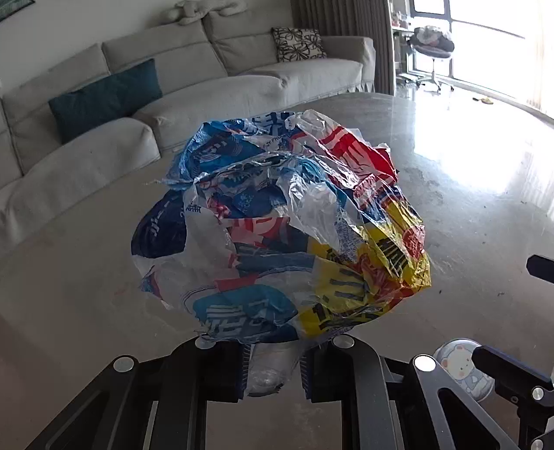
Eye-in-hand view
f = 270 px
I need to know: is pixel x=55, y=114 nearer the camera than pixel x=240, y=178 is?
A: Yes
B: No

B

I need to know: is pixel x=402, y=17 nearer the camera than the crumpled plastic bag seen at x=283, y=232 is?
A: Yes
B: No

B

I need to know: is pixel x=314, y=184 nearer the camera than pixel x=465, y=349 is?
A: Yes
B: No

A

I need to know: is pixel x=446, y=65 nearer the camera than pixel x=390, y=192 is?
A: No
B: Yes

A

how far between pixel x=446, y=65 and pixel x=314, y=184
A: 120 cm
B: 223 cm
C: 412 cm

C

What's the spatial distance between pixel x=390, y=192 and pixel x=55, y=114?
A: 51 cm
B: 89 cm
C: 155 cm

C

